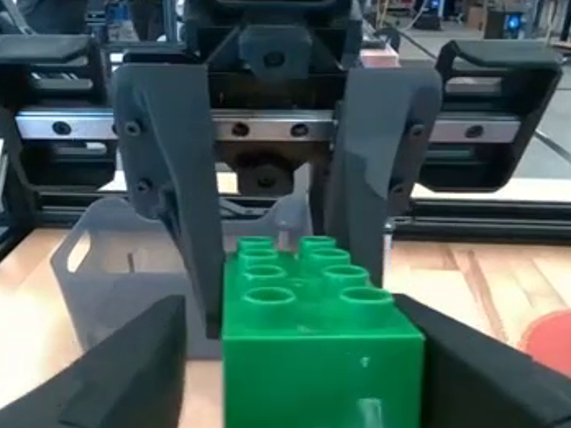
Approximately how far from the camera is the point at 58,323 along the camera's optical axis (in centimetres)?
44.0

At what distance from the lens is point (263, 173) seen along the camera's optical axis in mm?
192

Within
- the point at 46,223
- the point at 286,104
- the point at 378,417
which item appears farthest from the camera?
the point at 46,223

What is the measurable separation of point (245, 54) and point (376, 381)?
0.402ft

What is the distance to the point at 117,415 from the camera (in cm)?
6.1

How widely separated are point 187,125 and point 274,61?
43mm

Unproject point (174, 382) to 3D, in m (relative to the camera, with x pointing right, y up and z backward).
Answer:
(-0.019, -0.029, -0.088)

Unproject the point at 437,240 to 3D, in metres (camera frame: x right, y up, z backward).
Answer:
(0.160, -0.028, -0.578)

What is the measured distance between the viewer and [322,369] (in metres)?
0.08

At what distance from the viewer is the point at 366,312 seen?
0.09 m

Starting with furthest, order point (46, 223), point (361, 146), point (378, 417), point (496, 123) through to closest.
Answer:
point (46, 223)
point (496, 123)
point (361, 146)
point (378, 417)

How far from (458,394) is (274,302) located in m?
0.03

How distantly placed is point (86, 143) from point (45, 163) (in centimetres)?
1.7

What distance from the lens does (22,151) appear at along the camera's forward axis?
190mm

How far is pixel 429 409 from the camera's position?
0.09m

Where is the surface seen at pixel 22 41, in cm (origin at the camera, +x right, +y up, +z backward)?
(-9.2, 6.0, -17.9)

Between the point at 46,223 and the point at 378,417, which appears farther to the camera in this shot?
the point at 46,223

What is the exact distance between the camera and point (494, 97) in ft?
0.67

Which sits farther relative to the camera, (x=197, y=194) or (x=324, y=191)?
(x=324, y=191)

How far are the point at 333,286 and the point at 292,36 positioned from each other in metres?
0.10

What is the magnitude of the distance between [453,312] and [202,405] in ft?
0.76

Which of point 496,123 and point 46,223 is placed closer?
point 496,123

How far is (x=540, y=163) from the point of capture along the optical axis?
3.16 metres
